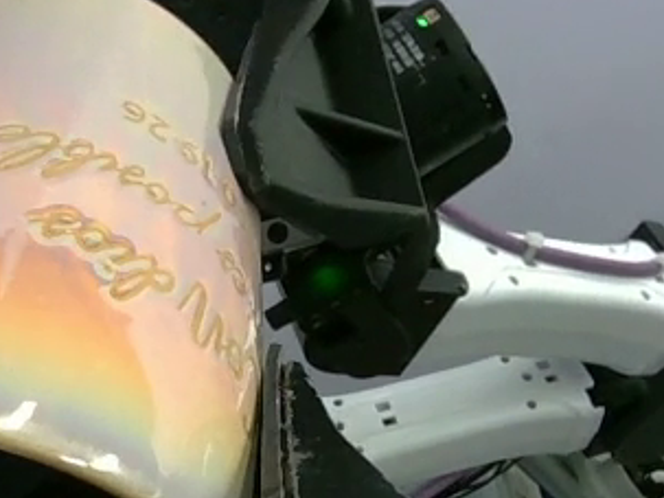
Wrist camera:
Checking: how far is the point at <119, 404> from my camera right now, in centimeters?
Roughly 9.6 cm

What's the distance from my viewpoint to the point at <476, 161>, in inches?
Roughly 13.1 in

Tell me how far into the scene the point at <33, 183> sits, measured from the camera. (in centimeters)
Roughly 11.0 cm

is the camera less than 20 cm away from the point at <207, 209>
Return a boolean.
True

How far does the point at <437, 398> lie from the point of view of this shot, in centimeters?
Roughly 50.2 cm

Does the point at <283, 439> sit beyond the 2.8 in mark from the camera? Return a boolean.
True

